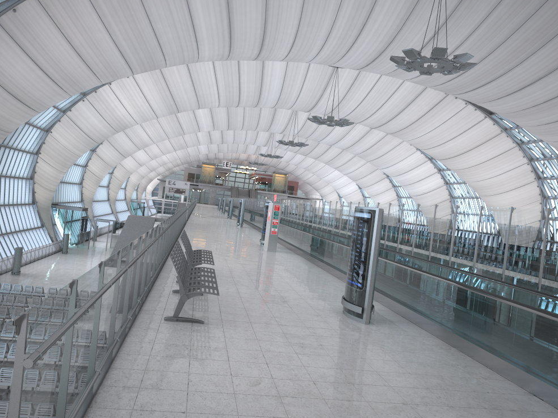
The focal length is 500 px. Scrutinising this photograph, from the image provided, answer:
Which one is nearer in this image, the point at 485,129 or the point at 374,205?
the point at 374,205

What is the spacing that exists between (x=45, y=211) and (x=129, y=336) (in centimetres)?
4598

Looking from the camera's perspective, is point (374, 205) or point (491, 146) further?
point (491, 146)

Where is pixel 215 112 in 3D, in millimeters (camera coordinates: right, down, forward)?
(-7945, -12061, 62862)

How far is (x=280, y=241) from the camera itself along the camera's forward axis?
2300 cm

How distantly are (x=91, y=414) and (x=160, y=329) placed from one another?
2.58m

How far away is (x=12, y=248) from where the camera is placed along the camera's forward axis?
37.9m

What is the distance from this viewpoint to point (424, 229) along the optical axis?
40.3ft

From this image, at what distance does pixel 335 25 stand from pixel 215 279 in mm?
24221

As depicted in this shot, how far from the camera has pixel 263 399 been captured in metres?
4.49

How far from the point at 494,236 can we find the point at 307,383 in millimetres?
5874

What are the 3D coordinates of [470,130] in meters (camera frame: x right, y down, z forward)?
(18.34, -7.54, 48.00)

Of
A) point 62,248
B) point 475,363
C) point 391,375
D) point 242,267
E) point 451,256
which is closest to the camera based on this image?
point 391,375

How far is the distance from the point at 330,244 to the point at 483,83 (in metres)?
23.5

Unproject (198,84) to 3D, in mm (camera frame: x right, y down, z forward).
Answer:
(-7188, -11087, 44844)

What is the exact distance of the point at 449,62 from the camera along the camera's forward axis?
75.9 feet

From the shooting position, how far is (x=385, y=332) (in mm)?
7717

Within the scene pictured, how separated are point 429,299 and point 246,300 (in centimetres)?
312

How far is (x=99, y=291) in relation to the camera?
3.91 m

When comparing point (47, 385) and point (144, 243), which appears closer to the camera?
point (47, 385)

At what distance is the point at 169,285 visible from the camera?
942 cm

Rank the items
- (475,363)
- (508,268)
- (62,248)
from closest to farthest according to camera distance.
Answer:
(475,363), (508,268), (62,248)

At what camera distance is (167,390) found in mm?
4424
